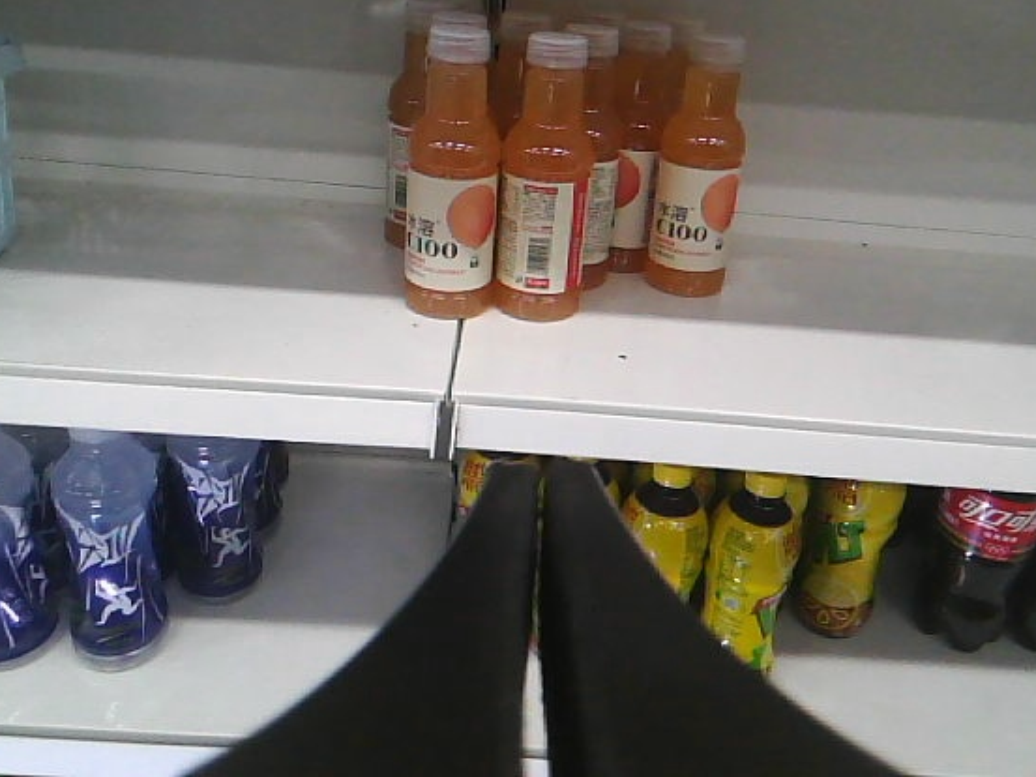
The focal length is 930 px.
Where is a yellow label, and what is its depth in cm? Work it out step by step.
Pixel: (750, 566)
Edges: (707, 580), (782, 597)
Apparent size = √((782 − 707)² + (597 − 580)²) = 77 px
Real size ≈ 5.5 cm
Depth = focal length × real size ÷ apparent size = 930 × 5.5 ÷ 77 = 66.4 cm
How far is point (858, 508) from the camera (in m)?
0.75
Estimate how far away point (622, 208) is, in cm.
73.4
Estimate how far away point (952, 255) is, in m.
0.86
